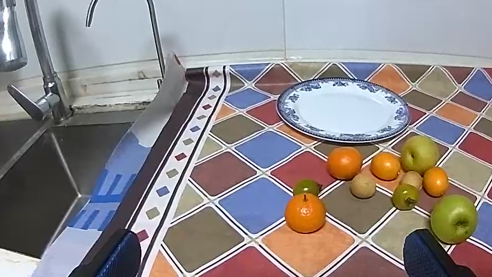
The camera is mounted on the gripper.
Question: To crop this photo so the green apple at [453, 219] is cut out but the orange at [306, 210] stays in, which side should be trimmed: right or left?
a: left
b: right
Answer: b: right

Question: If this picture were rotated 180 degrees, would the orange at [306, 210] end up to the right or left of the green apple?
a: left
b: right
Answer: b: right

